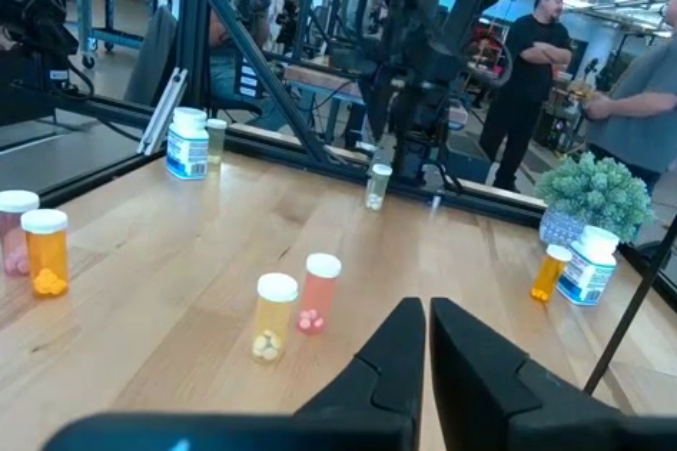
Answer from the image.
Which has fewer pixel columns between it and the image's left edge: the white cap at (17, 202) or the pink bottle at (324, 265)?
the white cap
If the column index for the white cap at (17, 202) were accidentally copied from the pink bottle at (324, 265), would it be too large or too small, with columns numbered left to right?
too large
